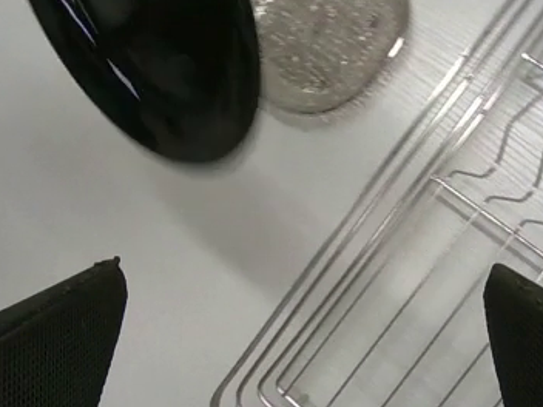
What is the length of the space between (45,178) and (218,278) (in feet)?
0.628

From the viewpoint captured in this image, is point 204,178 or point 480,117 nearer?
point 480,117

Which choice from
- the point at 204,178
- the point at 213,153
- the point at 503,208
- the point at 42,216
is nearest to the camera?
the point at 213,153

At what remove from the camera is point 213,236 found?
50.3 cm

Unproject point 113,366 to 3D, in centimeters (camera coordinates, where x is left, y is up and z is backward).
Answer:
(13.2, -13.7, -52.0)

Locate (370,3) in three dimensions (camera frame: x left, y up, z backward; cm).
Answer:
(-8.0, 15.9, -47.6)

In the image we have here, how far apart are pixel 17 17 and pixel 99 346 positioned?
0.542 metres

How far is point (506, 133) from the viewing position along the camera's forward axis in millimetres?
435

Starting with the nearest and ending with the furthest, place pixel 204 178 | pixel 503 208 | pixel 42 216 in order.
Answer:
pixel 503 208 → pixel 204 178 → pixel 42 216

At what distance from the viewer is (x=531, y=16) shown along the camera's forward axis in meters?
0.439

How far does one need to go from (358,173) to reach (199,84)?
238 millimetres

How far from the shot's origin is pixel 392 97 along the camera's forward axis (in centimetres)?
46.7

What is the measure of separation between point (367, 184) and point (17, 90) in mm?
344

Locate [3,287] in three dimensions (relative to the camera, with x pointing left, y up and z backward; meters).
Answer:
(0.239, -0.076, -0.564)

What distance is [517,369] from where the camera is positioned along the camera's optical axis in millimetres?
120

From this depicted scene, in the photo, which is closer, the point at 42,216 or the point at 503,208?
the point at 503,208

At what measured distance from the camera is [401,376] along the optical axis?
1.444ft

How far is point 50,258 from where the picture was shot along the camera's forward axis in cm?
55.2

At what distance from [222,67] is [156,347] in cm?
32.9

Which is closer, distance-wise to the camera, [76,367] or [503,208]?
[76,367]

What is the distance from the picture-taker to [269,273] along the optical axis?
0.484 meters

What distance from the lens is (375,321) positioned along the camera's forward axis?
451 millimetres

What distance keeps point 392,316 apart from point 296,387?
9.3 centimetres
